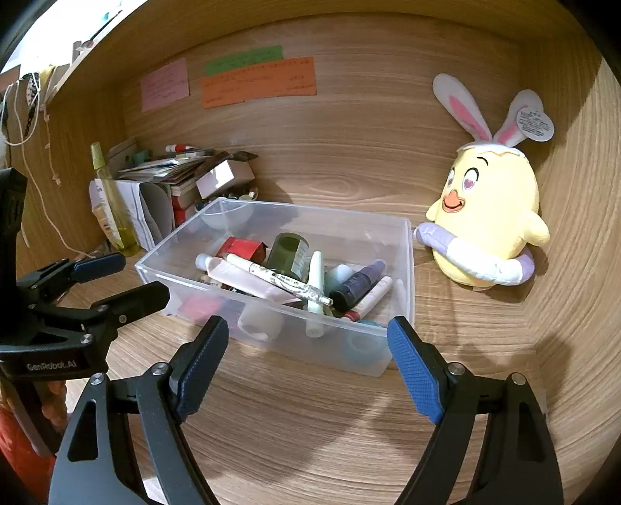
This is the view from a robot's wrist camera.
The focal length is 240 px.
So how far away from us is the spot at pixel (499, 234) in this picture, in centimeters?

18.1 cm

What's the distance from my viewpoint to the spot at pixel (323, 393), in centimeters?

17.8 cm

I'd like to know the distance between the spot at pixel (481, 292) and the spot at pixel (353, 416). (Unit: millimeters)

226 mm

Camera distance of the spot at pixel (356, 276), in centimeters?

25.0 cm

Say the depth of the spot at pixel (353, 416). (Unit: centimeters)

15.8 cm

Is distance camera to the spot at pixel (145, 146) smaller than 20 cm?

No

